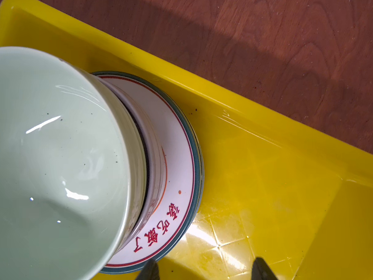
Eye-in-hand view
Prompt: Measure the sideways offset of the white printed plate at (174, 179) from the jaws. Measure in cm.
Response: It comes to 3.0 centimetres left.

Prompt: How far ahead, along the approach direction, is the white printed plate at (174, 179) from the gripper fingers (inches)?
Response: About 4.9 inches.

